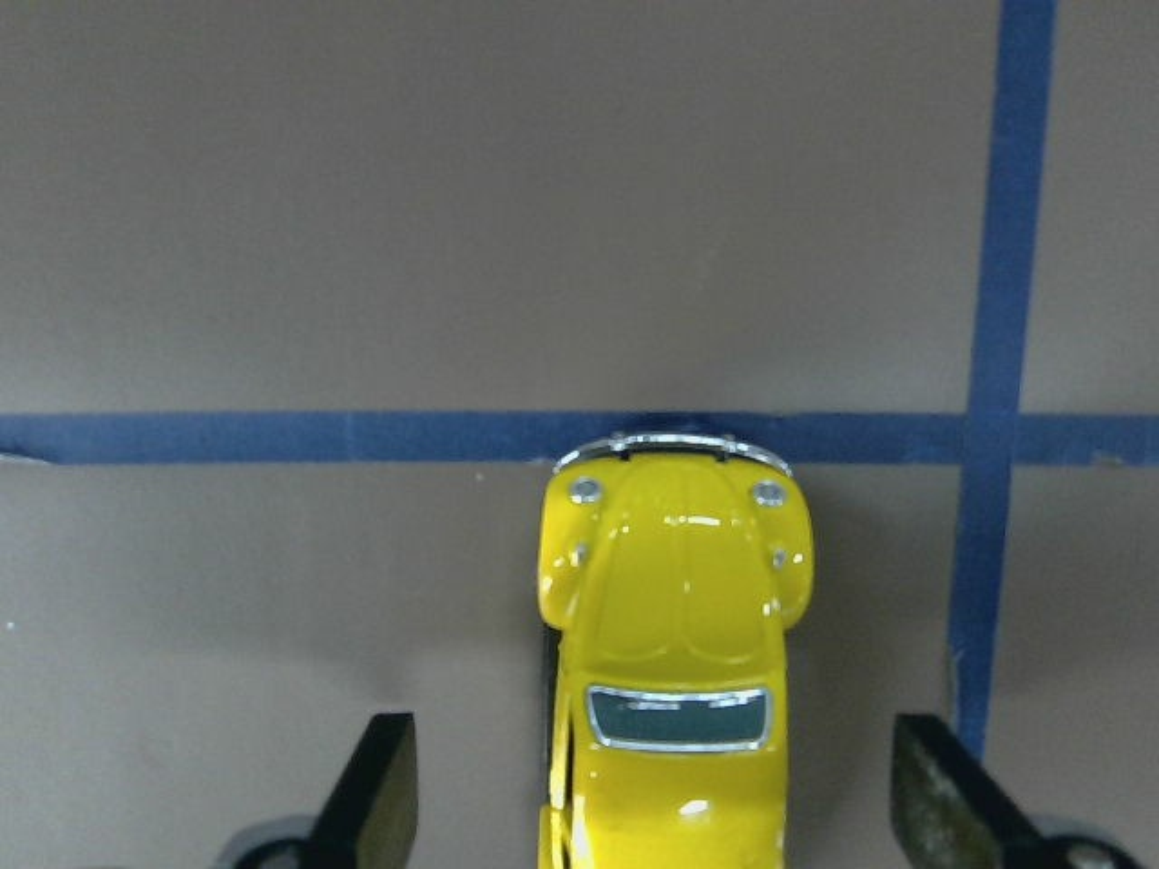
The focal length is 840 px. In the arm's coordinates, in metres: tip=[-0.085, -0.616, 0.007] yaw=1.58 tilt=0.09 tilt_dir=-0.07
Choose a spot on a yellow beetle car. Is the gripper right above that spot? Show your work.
Yellow beetle car: at (678, 534)
Going straight down, the gripper lands at: (649, 738)
Offset right in the picture ≈ 0.002 m
Offset up in the picture ≈ 0.047 m
Picture right, in the arm's axes = (cos(yaw), sin(yaw)) = (cos(1.58), sin(1.58)) = (-0.009, 1.000)
Picture up, in the arm's axes = (-sin(yaw), cos(yaw)) = (-1.000, -0.009)
Move = offset right × picture right + offset up × picture up = 0.002 × (-0.009, 1.000) + 0.047 × (-1.000, -0.009) = (-0.047, 0.002) m
New position = tip + move = (-0.085, -0.616) + (-0.047, 0.002) = (-0.132, -0.614) m
Distance to move = √((-0.047)² + 0.002²) = 0.047 m
Lined up (within 0.02 m)? 0.047 ≥ 0.02, so no
